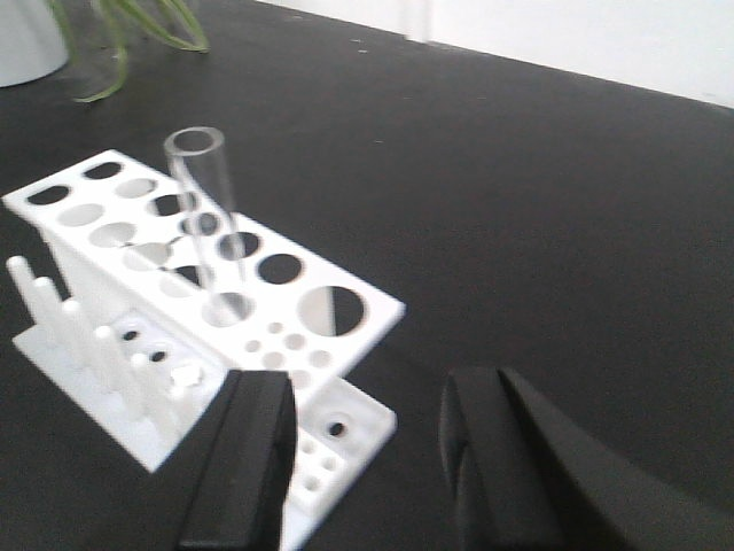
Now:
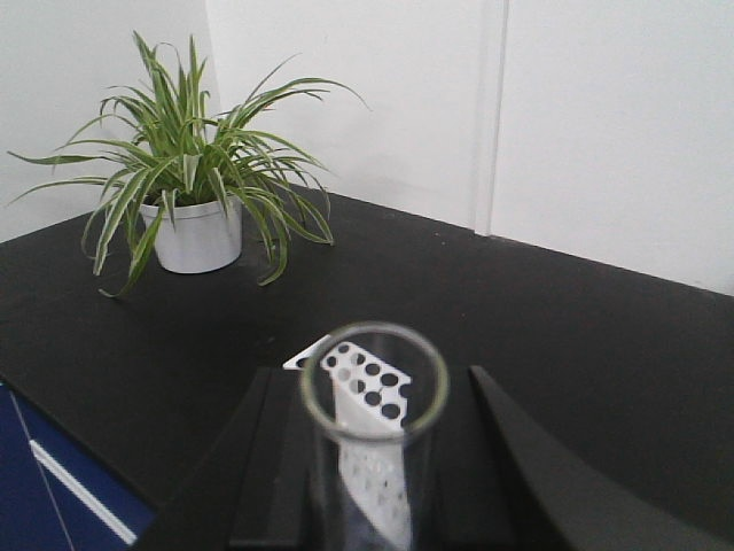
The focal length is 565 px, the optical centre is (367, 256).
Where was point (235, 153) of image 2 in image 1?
out of view
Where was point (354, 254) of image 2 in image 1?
[235, 64]
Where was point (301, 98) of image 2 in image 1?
out of view
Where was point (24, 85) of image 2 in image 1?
out of view
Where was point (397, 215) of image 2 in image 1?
[305, 18]
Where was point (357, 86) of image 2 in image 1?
out of view
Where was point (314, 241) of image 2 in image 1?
[179, 48]
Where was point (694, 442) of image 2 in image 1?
[710, 315]
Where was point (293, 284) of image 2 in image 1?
[133, 101]
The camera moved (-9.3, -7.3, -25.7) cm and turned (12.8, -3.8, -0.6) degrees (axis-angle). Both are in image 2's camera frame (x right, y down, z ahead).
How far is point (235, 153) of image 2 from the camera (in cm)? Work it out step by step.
Match in image 1: out of view, so can't triangulate
Estimated depth ≈ 89.9 cm
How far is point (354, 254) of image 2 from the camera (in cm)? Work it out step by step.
Match in image 1: (235, 64)
Lens distortion: small
Corrected for the turn = (235, 64) rotated by (-12.8, 3.8, 0.6) degrees = (281, 197)
Shift in x = 281 − 354 = -73 px
Pixels from centre = 281 − 367 = -86 px
Depth = (focal length × move right − pixels from centre × move ahead) / shift = (565 × (-9.3) − (-86) × (-25.7)) / (-73) = (-5254.5 − 2210.2) / (-73) = -7464.7 / (-73) = 102.3 cm
